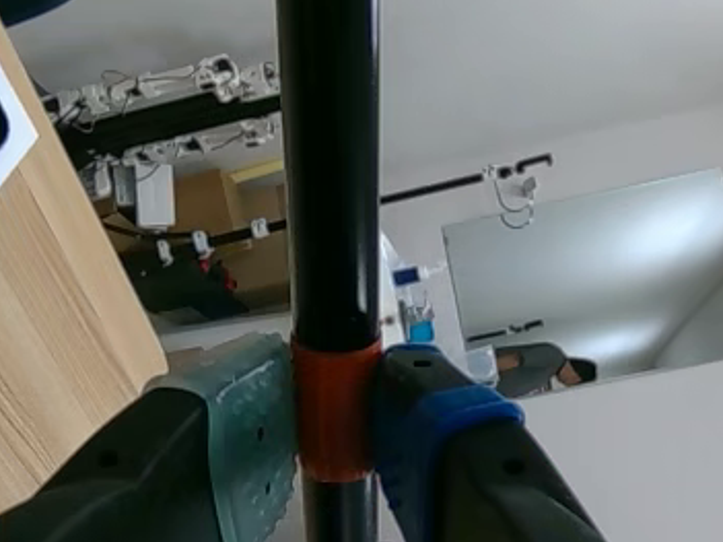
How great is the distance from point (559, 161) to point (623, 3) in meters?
0.801

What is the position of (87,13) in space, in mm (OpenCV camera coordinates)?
(-606, -568, 1879)

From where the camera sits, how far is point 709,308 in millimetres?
2715

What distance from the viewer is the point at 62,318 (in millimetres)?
592

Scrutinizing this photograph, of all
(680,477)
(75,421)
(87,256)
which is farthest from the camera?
(680,477)

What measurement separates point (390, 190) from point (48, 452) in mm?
2430

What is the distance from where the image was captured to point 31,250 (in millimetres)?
573

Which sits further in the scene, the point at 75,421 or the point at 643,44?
the point at 643,44

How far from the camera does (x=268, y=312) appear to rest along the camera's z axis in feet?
9.285

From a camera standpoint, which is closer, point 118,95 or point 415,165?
point 118,95

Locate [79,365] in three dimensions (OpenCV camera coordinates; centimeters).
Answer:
(-20.6, 7.0, 59.9)

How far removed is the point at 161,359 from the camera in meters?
0.751

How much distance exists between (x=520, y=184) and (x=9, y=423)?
2507mm

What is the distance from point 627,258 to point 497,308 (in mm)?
485

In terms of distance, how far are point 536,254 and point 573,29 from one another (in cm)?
86.8

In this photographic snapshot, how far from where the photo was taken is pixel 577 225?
283.8 centimetres

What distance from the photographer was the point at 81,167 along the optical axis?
2.176 m

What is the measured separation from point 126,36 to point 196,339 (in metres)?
0.935

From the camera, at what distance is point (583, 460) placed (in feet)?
8.795

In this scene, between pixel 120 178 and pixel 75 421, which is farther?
pixel 120 178

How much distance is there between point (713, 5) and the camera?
7.215 ft

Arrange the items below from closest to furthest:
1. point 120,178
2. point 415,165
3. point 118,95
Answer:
point 118,95 → point 120,178 → point 415,165

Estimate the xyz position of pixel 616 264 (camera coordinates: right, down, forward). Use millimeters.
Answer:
(897, -20, 2798)
